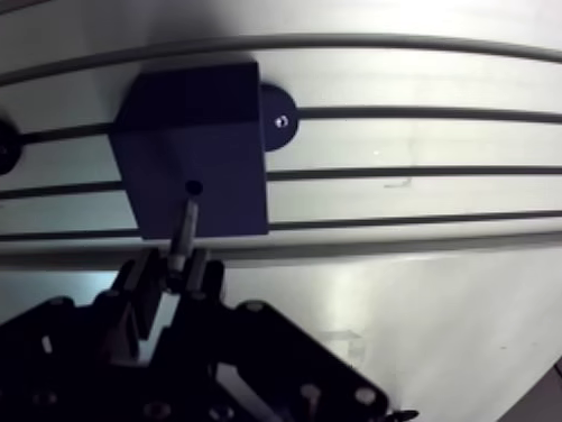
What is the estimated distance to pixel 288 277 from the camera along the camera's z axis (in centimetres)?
36.4

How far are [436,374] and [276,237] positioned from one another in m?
0.329

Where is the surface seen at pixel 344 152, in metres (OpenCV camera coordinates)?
(0.044, -0.040, 0.293)

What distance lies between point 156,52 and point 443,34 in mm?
175

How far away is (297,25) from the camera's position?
231 mm

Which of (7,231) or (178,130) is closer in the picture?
(178,130)

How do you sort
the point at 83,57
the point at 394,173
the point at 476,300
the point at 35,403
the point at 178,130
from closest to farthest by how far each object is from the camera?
the point at 35,403
the point at 178,130
the point at 83,57
the point at 394,173
the point at 476,300

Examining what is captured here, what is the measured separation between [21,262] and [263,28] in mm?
303

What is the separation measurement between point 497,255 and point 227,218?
262 mm

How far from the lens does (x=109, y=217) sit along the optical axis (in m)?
0.324

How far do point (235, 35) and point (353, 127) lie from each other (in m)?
0.099

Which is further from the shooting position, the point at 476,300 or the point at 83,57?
the point at 476,300

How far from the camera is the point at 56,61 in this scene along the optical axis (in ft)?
0.787

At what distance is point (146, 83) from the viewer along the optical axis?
23.3 centimetres

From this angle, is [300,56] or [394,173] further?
[394,173]

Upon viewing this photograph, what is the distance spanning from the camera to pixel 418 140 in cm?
28.8

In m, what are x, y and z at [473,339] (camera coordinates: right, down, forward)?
(0.231, 0.150, 0.457)

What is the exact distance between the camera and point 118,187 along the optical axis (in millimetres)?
308

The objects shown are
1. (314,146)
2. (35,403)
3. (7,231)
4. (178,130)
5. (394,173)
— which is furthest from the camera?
(7,231)

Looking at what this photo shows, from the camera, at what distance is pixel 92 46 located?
0.753ft

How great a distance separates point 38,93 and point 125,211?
0.116 metres

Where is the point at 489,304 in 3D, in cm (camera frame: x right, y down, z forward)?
(22.2, 9.7, 41.0)

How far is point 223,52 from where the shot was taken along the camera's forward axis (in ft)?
0.790
